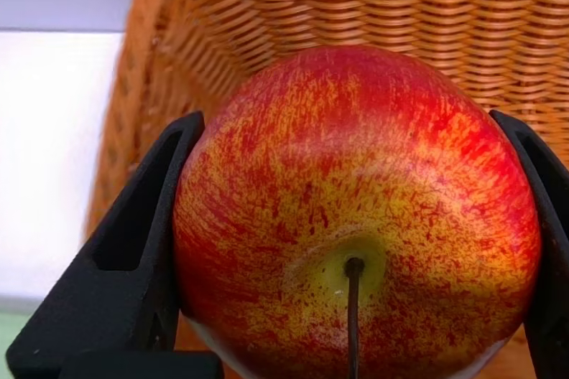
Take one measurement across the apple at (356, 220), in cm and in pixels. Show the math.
Real span ≈ 6.5 cm
Edges: (173, 218), (537, 223)
Apparent span = √((537 - 173)² + (223 - 218)²) = 364 px
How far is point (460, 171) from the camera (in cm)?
7.5
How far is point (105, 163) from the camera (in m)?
0.175
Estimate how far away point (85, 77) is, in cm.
28.6
